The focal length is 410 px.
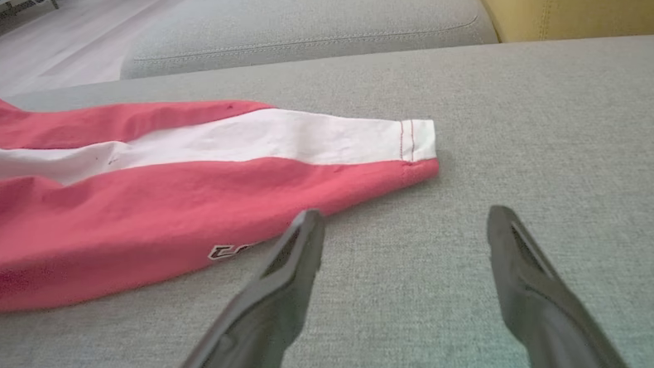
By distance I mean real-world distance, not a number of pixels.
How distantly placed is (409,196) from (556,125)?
0.104 meters

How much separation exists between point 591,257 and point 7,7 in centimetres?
342.6

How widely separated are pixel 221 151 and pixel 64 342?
0.102 metres

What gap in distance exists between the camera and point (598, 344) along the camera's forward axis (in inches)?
2.34

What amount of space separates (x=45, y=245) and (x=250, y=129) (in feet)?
0.325

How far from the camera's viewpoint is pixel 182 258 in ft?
0.604

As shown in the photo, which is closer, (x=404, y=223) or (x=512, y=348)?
(x=512, y=348)

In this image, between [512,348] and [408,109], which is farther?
[408,109]

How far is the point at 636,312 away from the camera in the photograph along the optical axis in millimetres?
128

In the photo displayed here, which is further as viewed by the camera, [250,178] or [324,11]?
[324,11]

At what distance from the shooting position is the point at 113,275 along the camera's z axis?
0.609ft

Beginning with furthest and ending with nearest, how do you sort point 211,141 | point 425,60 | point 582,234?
point 425,60 → point 211,141 → point 582,234

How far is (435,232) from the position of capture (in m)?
0.174

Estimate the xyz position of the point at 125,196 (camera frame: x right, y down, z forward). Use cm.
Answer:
(-9.0, 0.6, 20.2)

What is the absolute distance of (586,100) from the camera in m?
0.235

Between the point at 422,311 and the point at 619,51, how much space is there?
11.72 inches

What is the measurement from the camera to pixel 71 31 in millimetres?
2274

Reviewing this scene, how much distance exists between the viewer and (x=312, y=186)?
0.642ft

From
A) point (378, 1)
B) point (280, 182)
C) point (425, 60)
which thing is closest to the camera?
point (280, 182)

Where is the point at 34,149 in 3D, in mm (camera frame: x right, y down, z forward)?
(-156, -18, 247)

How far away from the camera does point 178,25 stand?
0.647m

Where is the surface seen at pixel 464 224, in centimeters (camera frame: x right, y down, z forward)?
(6.1, 1.8, 17.4)

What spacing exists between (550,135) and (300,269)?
183 millimetres
